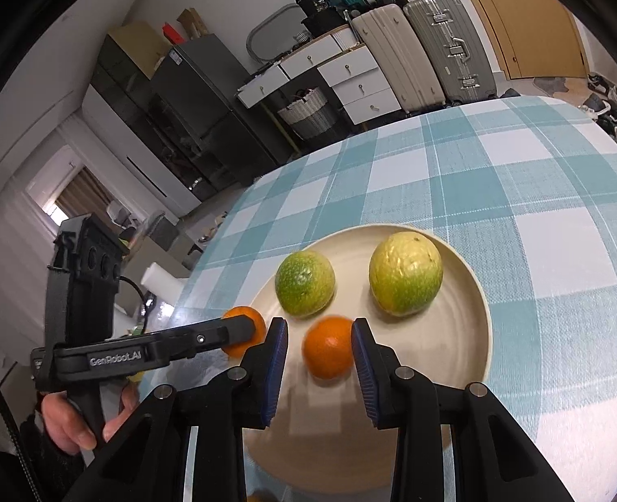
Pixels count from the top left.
1. What's the depth to the spot at pixel [280, 200]?
Approx. 43.3 cm.
2. What distance separates the spot at pixel [490, 135] from the camera?
Approx. 23.2 cm.
3. what's the real distance the spot at pixel [399, 180] to the spot at pixel [508, 148]
Approx. 14.8 cm.
4. I'm checking: the spot at pixel [478, 126] further than 40 cm from the camera?
No.
